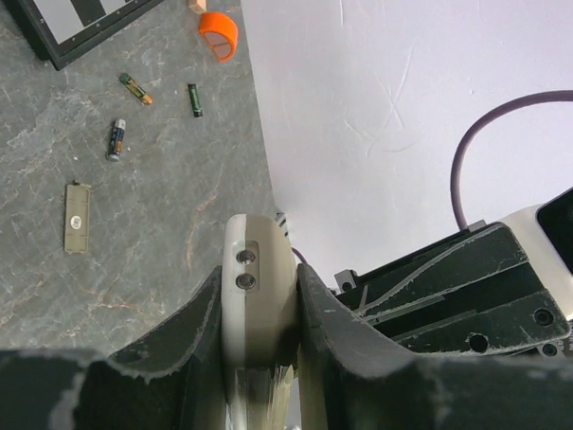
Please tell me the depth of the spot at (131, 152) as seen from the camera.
41.1 centimetres
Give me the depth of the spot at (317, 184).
82.3 centimetres
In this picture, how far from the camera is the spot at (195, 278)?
51.8 centimetres
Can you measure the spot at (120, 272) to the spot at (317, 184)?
50.3 centimetres
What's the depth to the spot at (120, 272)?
38.6 centimetres
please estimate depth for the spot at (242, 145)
68.5 centimetres
